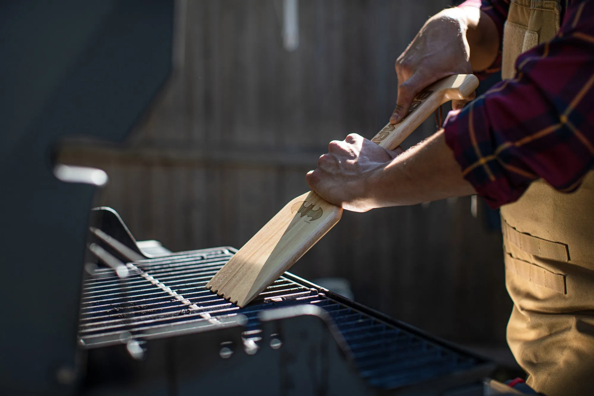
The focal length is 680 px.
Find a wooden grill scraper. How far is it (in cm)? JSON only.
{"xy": [317, 210], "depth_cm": 83.1}
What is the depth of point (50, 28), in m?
0.465
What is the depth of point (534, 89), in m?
0.583
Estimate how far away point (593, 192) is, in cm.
74.7
